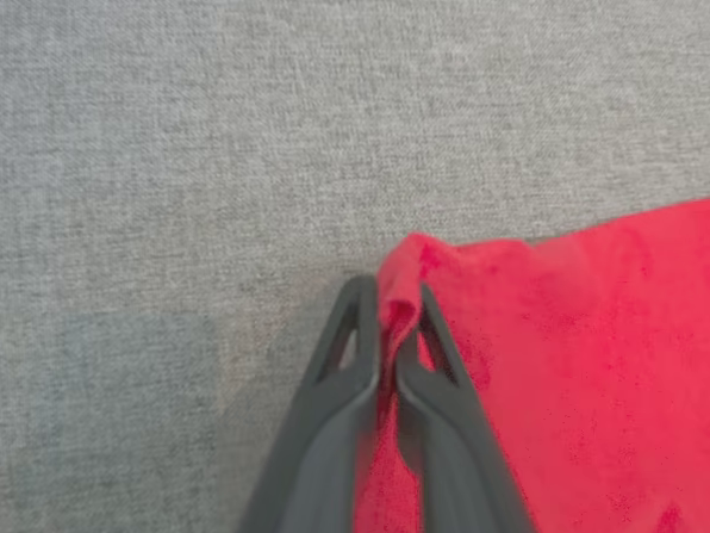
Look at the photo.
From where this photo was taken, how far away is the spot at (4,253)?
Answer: 12.7 cm
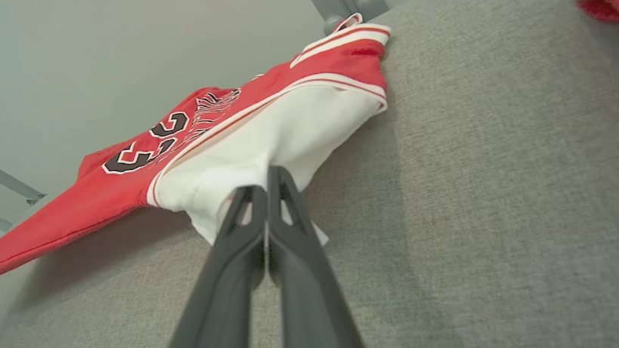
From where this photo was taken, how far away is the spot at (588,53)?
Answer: 17.8 cm
